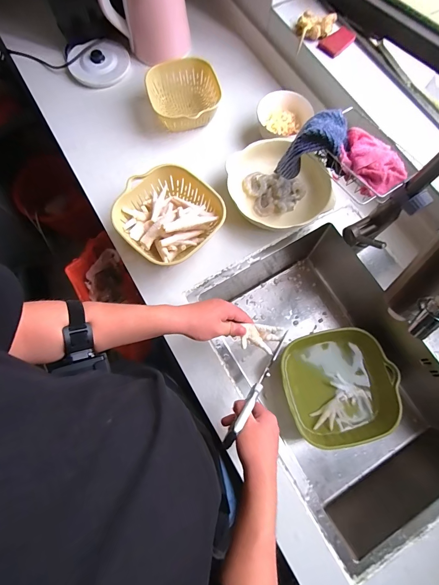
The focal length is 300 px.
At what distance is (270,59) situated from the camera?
2.433 feet

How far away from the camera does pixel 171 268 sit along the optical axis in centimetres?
64.7

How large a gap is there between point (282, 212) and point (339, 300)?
12.14 inches

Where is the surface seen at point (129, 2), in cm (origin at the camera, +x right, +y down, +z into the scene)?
(-22.0, -71.1, 73.1)

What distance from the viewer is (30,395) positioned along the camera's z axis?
9.11 inches

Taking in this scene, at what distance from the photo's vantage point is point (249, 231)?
66.5 cm

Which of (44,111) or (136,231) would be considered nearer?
(136,231)

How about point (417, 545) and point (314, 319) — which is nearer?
point (417, 545)

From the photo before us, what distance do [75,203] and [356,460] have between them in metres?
1.304

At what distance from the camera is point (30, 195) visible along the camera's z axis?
1.185 meters

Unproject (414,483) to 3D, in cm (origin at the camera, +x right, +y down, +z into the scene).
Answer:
(38.6, 37.8, 59.0)

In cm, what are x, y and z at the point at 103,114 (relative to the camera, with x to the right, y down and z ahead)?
(-30.3, -46.4, 77.5)

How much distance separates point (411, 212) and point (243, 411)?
432 mm

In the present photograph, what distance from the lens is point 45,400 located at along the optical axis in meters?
0.238

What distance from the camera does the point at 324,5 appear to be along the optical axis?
2.296 feet

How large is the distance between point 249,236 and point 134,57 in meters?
0.639

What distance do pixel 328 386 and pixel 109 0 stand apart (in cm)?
109.1

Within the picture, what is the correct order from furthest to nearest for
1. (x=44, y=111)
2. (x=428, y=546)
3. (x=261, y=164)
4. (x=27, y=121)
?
(x=27, y=121) → (x=44, y=111) → (x=261, y=164) → (x=428, y=546)

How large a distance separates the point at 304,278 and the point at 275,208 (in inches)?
9.70

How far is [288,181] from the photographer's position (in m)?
0.678

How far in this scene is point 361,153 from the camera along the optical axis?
513 millimetres

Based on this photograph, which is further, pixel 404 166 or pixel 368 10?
pixel 368 10

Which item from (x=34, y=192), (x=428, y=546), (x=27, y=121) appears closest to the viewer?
(x=428, y=546)
